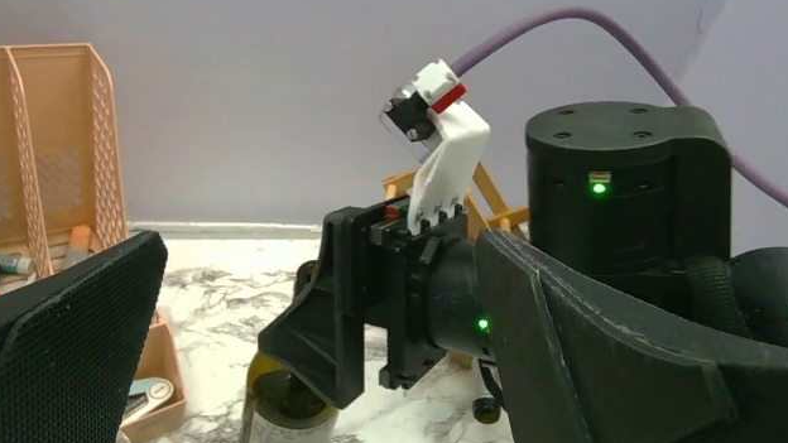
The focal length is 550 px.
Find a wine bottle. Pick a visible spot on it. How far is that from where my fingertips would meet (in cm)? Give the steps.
Where the fingertips would meet: pixel (319, 241), depth: about 14.9 cm
Wine bottle: pixel (287, 418), depth: about 38.8 cm
Forward = object depth - fingertip depth = 38.8 - 14.9 = 23.9 cm
Right of the fingertips: about -3.5 cm
Down from the fingertips: about 15.7 cm
Distance = sqrt(forward^2 + right^2 + down^2) = sqrt(23.9^2 + (-3.5)^2 + 15.7^2) = 28.8 cm
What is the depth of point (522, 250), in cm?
12.2
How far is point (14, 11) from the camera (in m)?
0.59
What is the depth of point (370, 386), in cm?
63.7
